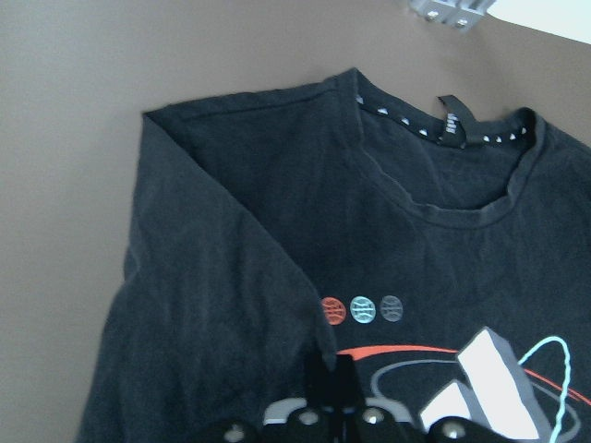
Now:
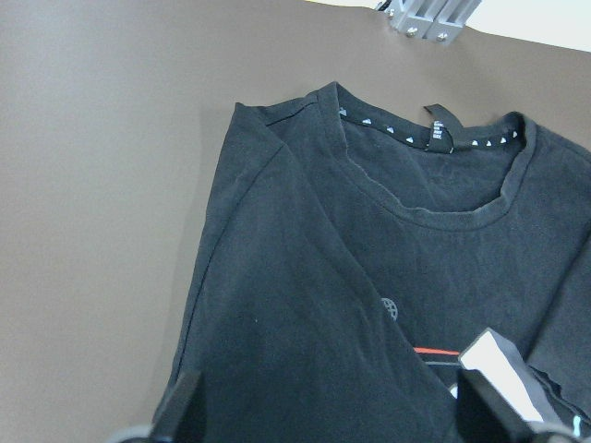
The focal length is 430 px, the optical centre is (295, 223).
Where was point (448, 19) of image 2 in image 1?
[470, 6]
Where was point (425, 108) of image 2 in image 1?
[439, 98]
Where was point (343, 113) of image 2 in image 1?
[360, 101]
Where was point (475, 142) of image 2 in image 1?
[486, 138]
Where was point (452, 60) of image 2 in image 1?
[469, 48]
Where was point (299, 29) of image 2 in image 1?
[316, 3]
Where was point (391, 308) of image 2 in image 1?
[397, 306]
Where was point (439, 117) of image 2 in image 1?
[452, 109]
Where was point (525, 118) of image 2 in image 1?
[536, 115]
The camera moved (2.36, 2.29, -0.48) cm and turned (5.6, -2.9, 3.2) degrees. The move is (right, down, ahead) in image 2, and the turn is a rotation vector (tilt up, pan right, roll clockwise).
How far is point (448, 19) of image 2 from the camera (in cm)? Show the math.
In image 1: (470, 6)
Lens distortion: small
With the camera's turn undone = (470, 6) rotated by (-5.6, 2.9, -3.2) degrees = (476, 43)
Parallax in x = 476 - 448 = 28 px
Pixels from centre = 476 - 295 = 181 px
Depth = (focal length * move right - pixels from centre * move ahead) / parallax = (430 * 2.36 - 181 * (-0.48)) / 28 = (1014.8 - (-86.88)) / 28 = 1101.68 / 28 = 39.3 cm
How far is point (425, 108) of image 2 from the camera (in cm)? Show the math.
In image 1: (439, 98)
Lens distortion: small
With the camera's turn undone = (439, 98) rotated by (-5.6, 2.9, -3.2) degrees = (454, 132)
Parallax in x = 454 - 425 = 29 px
Pixels from centre = 454 - 295 = 159 px
Depth = (focal length * move right - pixels from centre * move ahead) / parallax = (430 * 2.36 - 159 * (-0.48)) / 29 = (1014.8 - (-76.32)) / 29 = 1091.12 / 29 = 37.6 cm
